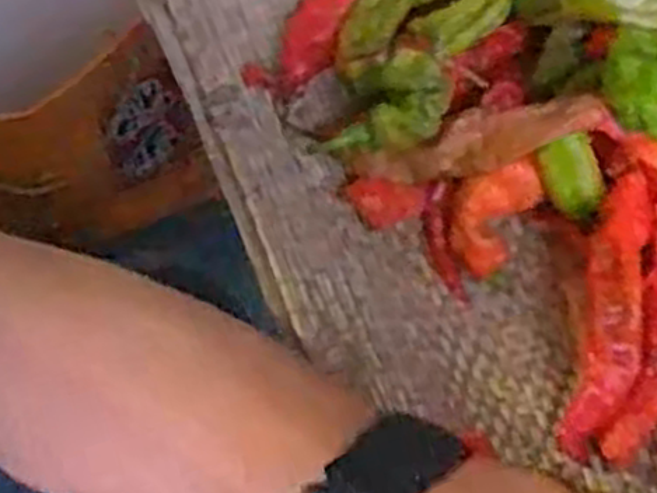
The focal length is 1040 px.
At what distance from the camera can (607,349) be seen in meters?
0.432

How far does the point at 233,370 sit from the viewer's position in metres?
0.304

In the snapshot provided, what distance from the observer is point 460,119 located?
46.1 cm

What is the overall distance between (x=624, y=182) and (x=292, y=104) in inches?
6.09

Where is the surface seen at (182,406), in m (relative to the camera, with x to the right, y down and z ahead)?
(-0.043, 0.047, 0.301)

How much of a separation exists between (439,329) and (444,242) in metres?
0.039

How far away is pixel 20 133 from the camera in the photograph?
713 millimetres

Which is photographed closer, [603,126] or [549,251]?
[603,126]

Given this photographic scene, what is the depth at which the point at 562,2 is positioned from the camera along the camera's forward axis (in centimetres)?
42.3

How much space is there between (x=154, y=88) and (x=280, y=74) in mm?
276

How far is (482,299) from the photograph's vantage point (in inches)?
18.93

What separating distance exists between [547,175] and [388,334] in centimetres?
10.4

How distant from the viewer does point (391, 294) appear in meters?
0.470

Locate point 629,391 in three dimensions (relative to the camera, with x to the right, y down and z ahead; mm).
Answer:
(124, 60, 435)

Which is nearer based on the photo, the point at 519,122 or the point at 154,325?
the point at 154,325

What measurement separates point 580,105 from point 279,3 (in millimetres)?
161

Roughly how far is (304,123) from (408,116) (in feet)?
0.211

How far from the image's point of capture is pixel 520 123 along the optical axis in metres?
0.448

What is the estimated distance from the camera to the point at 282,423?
0.301 meters

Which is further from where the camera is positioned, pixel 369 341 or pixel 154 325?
pixel 369 341

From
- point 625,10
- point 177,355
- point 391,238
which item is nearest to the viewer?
point 177,355

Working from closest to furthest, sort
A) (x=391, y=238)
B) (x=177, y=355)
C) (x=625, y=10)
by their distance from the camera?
(x=177, y=355)
(x=625, y=10)
(x=391, y=238)

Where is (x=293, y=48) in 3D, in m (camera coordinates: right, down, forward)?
(-0.017, -0.095, 0.494)
